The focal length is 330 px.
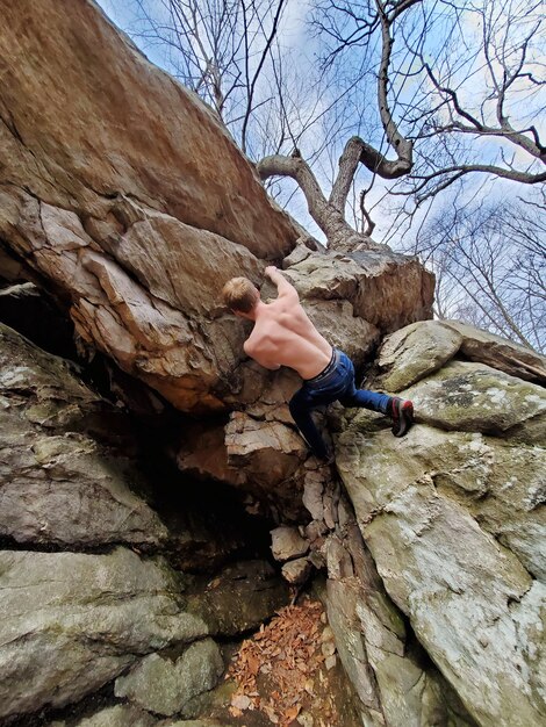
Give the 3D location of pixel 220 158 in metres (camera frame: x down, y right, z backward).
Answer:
(-2.75, -0.71, -4.37)

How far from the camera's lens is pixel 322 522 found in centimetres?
395

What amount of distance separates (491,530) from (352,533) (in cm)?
147

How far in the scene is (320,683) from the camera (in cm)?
330

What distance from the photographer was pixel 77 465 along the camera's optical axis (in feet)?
12.8

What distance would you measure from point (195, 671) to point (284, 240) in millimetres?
5626

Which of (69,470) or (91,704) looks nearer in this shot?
(91,704)

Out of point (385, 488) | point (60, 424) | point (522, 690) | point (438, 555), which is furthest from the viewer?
point (60, 424)

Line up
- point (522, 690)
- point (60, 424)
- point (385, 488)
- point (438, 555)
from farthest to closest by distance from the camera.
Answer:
point (60, 424) > point (385, 488) > point (438, 555) > point (522, 690)

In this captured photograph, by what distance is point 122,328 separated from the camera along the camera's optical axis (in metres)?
3.69

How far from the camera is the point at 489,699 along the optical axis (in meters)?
2.16

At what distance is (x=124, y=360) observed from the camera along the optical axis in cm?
378

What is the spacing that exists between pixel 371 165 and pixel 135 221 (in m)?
7.37

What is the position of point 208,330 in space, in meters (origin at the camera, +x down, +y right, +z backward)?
(-0.42, -0.82, -4.17)

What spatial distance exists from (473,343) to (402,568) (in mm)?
2988

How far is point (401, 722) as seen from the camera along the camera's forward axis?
2.51 m

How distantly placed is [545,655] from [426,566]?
0.83 m

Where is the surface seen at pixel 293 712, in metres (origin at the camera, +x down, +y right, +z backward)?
(3.33, 0.19, -3.11)

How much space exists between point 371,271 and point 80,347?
4.76 metres

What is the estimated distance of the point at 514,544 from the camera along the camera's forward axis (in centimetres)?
255

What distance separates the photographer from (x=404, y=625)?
292 cm

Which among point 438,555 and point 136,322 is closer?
point 438,555
